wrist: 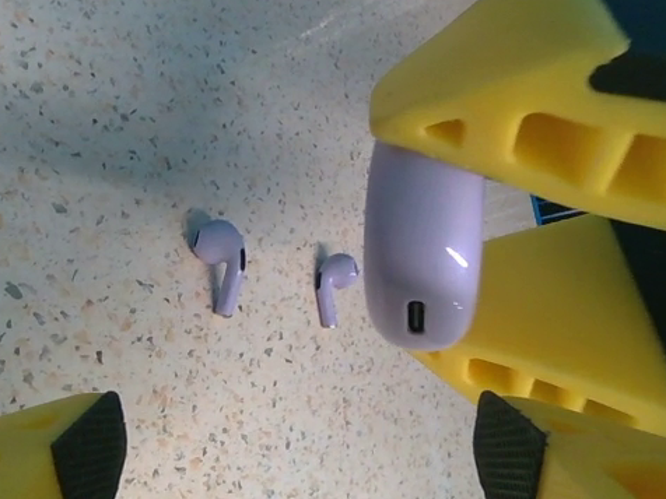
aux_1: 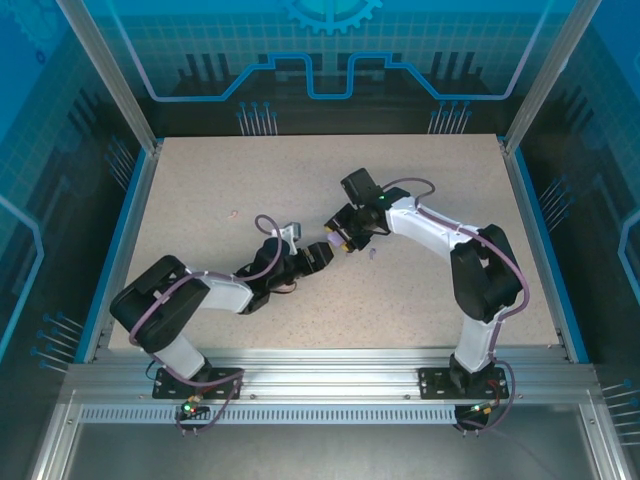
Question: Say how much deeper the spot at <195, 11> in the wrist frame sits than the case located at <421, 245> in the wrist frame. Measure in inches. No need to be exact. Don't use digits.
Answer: Five inches

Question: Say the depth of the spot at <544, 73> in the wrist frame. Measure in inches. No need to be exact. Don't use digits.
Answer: Three inches

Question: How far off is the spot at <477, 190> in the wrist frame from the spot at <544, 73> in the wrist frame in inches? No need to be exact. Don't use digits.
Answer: One inch

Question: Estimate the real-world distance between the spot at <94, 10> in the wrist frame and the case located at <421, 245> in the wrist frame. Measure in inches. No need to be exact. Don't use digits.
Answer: Six inches

